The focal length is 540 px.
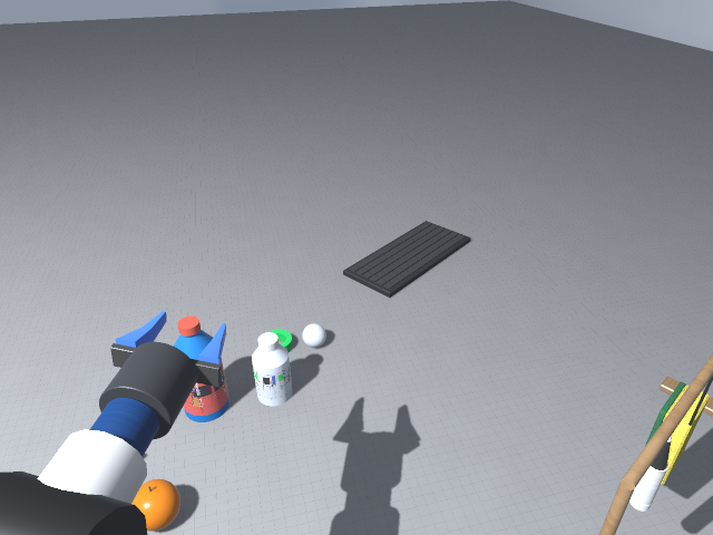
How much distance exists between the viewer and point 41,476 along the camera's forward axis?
340 mm

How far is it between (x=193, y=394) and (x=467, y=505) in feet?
1.359

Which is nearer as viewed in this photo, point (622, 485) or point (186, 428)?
point (622, 485)

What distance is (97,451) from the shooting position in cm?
35.1

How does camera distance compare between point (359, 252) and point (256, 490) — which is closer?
point (256, 490)

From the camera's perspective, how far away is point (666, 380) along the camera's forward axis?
2.860 ft

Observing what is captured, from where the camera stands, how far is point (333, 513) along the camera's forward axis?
69.7 centimetres

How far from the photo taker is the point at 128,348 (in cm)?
45.7

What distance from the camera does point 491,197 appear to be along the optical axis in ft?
4.848

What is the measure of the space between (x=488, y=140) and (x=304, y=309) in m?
1.098

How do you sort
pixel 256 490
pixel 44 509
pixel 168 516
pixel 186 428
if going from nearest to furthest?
pixel 44 509, pixel 168 516, pixel 256 490, pixel 186 428

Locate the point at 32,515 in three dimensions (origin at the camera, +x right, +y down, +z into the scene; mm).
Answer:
(-181, 139, 302)

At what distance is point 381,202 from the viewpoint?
1.463m

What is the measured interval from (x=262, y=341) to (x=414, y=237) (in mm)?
562

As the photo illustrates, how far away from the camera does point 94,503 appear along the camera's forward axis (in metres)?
0.315

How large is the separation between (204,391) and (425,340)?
399mm

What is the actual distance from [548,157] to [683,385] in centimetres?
124.5

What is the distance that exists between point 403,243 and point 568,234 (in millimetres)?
409

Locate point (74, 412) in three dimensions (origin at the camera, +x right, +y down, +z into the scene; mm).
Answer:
(-443, 228, 845)

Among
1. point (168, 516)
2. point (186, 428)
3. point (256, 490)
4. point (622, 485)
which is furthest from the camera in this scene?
point (186, 428)

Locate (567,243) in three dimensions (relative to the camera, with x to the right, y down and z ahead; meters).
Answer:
(0.496, -0.056, 1.266)

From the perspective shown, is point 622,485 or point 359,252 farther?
point 359,252

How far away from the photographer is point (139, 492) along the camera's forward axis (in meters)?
0.666
